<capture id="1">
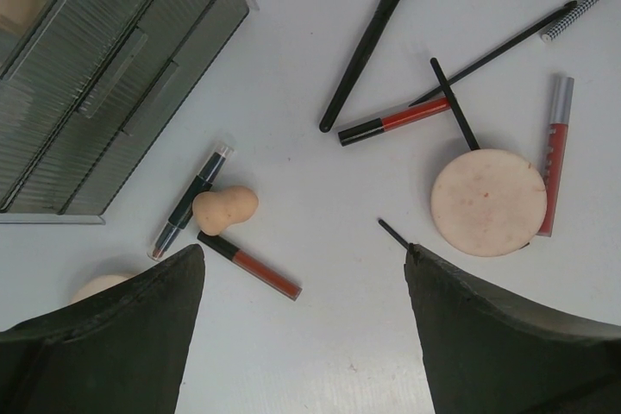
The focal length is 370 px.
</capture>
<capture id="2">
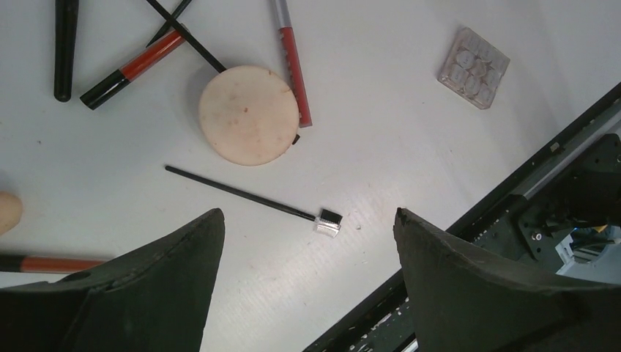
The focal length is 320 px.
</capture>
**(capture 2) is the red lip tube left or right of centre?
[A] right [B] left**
B

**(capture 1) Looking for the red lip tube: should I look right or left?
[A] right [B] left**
A

